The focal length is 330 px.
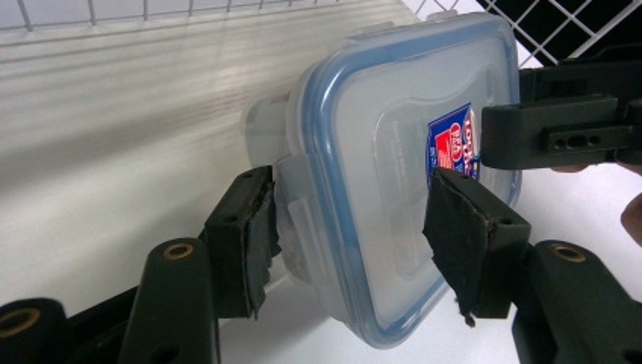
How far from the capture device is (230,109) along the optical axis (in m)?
0.168

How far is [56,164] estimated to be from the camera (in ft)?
0.406

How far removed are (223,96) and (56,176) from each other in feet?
0.265

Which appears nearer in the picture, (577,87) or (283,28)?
(577,87)

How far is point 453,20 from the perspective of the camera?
0.345 feet

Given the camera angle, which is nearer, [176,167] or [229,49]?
[176,167]

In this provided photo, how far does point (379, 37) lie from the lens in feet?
0.287

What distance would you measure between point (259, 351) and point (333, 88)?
0.109 meters

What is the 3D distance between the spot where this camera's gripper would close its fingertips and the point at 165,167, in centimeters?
8.1

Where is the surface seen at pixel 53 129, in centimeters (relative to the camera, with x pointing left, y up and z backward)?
(10.7, 2.1, -13.0)

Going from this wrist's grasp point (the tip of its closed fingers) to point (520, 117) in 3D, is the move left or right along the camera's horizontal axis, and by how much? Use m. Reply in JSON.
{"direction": "right", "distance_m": 0.051}

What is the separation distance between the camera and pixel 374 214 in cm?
9.1

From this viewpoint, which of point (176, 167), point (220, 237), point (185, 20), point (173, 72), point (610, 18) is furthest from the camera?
point (610, 18)

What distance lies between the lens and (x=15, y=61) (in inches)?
5.44

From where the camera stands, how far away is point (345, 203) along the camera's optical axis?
0.269 feet

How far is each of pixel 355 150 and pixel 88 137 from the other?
116mm

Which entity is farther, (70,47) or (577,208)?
(577,208)

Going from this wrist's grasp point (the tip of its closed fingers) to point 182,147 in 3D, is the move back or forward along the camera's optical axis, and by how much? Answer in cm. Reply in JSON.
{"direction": "forward", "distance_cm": 3.4}

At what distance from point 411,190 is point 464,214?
0.073 ft

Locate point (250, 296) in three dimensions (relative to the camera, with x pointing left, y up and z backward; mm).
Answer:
(16, -26, -74)

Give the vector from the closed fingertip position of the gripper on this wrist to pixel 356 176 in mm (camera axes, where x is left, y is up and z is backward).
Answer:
(0, 9, 29)

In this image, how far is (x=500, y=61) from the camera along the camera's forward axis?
5.06 inches

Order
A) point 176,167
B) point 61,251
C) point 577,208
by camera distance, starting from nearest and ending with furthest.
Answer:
point 61,251, point 176,167, point 577,208

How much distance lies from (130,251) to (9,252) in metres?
0.034

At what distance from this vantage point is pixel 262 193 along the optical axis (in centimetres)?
8.8

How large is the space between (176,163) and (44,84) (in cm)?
6.3

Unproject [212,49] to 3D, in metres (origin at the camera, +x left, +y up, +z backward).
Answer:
(0.061, 0.075, -0.185)
